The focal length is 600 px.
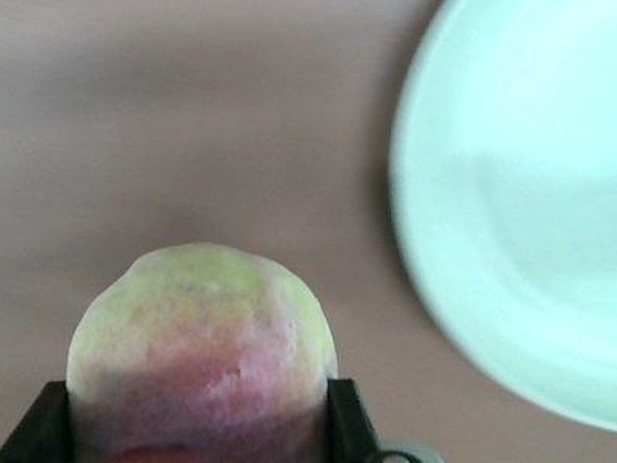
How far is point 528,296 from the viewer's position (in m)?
0.26

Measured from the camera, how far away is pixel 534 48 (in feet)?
0.76

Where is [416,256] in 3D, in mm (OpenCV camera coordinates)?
(43, 10, 247)

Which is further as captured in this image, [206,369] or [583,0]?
[583,0]

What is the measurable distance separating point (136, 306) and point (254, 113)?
13.1 cm

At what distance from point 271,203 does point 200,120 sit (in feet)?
0.15

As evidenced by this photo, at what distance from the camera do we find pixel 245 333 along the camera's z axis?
0.13m

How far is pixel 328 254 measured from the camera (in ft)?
0.88

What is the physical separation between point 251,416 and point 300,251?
0.14m

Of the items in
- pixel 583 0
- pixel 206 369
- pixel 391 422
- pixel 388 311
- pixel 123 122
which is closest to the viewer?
pixel 206 369

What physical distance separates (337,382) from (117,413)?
5.6cm

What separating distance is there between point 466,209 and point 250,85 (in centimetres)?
10.3

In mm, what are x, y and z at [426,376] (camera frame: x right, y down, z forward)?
(53, 66, 286)

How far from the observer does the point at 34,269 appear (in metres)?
0.28

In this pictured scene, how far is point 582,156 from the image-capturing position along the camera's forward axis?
0.807 ft

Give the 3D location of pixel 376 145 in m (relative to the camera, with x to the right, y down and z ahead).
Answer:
(0.027, -0.036, 0.249)

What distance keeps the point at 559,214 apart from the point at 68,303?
22.4 centimetres

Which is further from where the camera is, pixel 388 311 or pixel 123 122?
pixel 388 311

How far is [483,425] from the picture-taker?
0.963ft

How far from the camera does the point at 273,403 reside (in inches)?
5.19

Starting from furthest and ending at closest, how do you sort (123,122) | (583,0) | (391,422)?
(391,422)
(123,122)
(583,0)

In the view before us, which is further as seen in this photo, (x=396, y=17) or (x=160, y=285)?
(x=396, y=17)

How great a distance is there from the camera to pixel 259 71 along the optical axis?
0.24 m
